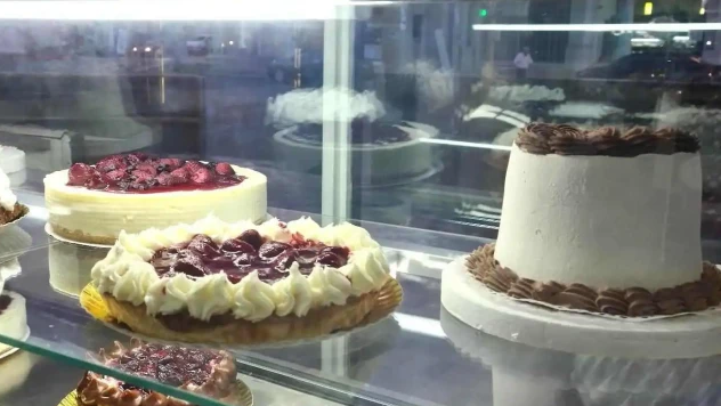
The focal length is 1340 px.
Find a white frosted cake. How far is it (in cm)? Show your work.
Position in the image: (601, 224)
Endpoints: (503, 212), (697, 233)
Apparent size = √((697 − 503)² + (233 − 212)²) = 195 px
True size ≈ 17.3 cm
Distance = focal length × true size / apparent size = 1340 × 17.3 / 195 = 118.9 cm
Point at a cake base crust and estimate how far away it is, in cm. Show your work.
Position in the image: (266, 326)
Endpoints: (92, 313), (400, 301)
Apparent size = √((400 − 92)² + (313 − 301)²) = 308 px
True size ≈ 27.3 cm
Distance = focal length × true size / apparent size = 1340 × 27.3 / 308 = 118.8 cm
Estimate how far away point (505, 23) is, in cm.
152.4
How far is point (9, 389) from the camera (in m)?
1.569
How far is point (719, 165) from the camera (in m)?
1.284
